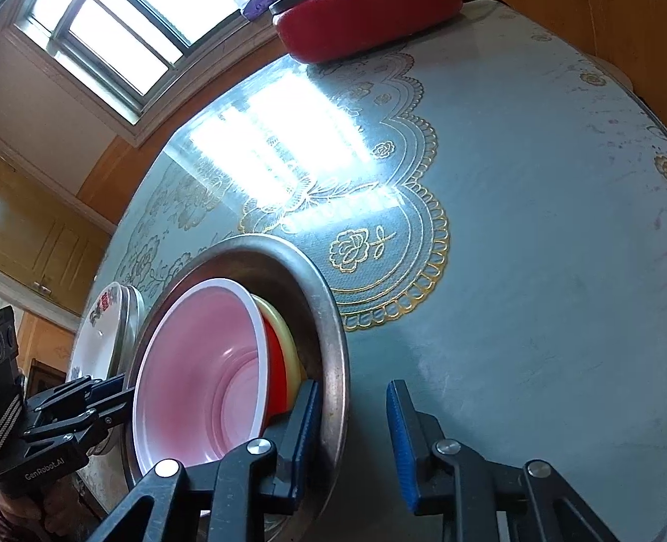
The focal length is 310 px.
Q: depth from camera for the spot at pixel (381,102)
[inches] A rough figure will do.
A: Depth: 11 in.
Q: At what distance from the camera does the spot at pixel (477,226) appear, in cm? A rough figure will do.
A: 16 cm.
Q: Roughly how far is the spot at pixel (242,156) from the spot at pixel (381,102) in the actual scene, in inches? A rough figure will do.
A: Estimated: 8 in.
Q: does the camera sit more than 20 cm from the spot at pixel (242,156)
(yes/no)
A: yes
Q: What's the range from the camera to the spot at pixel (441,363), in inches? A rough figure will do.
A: It's roughly 5 in from the lens.
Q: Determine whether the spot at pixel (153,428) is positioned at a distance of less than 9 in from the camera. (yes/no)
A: yes
